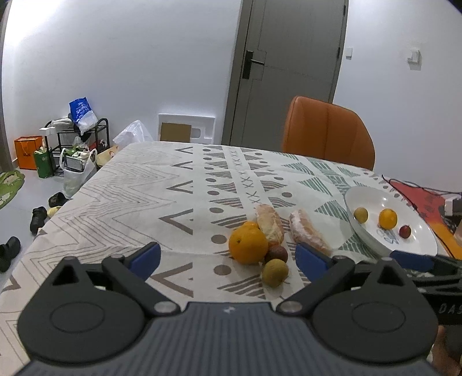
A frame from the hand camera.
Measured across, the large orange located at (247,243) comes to 4.1 centimeters.
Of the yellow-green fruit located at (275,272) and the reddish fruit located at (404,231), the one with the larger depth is the reddish fruit.
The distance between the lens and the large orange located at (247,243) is 21.0 centimeters.
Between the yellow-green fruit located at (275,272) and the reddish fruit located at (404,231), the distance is 28.2 centimeters.
